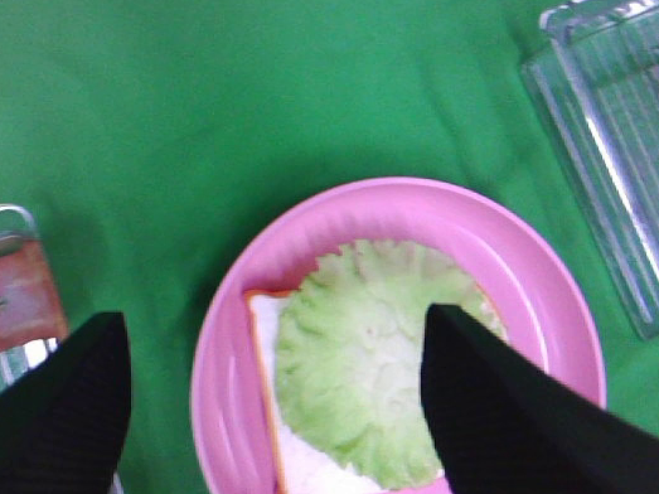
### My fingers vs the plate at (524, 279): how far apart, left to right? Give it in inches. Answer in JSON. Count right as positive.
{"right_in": 5.4}

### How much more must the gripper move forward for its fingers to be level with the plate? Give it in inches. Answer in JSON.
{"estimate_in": 7.5}

